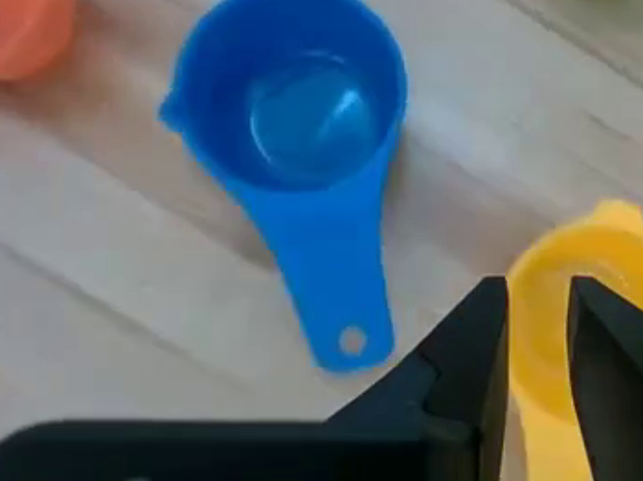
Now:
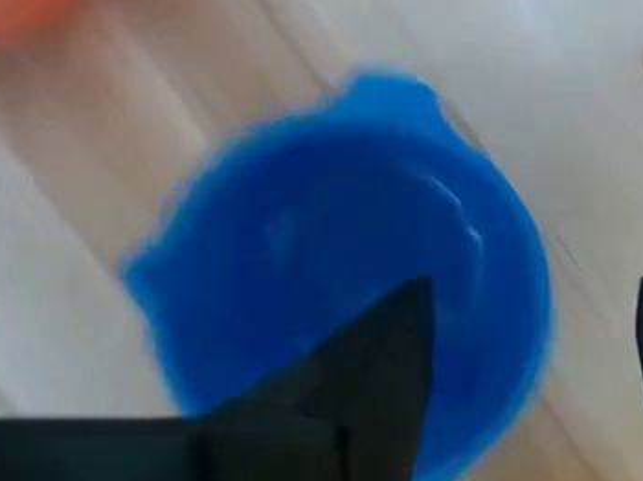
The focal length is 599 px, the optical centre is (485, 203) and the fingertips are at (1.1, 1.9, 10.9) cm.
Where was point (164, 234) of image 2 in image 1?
[173, 84]
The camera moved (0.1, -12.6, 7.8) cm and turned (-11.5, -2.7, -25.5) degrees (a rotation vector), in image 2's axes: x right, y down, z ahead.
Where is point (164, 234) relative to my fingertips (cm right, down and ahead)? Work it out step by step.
Same point in image 1: (173, 84)
Lens distortion: small
Without the rotation = (173, 84) rotated by (11.5, 2.7, 25.5) degrees = (296, -169)
Disparity in y = -169 - 234 = -403 px
Pixels from centre = -169 - 203 = -372 px
Depth = (focal length × move down - pixels from centre × move ahead) / disparity = (599 × (-12.6) - (-372) × 7.8) / (-403) = (-7547.4 - (-2901.6)) / (-403) = -4645.8 / (-403) = 11.5 cm
Right of the camera = (x - centre x) × depth / focal length = (164 - 485) × 11.5 / 599 = -6.2 cm
Down from the camera = (y - centre y) × depth / focal length = (234 - 203) × 11.5 / 599 = 0.6 cm
From the fingertips = (right, down, depth) - fingertips = (-6.2, 0.6, 11.5) - (1.1, 1.9, 10.9) = (-7.3, -1.3, 0.6) cm
Would closing now pinch that exact spot? no
